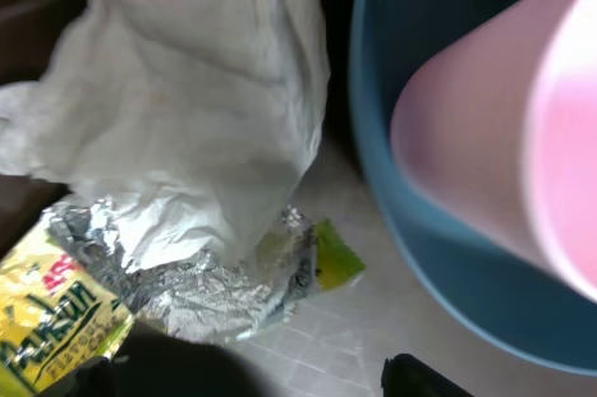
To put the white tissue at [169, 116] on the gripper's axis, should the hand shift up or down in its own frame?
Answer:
Up.
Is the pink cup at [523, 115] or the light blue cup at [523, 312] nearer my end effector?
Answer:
The pink cup.
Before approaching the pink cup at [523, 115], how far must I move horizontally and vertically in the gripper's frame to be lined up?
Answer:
52 millimeters right, then 58 millimeters up.
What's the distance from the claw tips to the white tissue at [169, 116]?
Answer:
Roughly 84 millimeters.
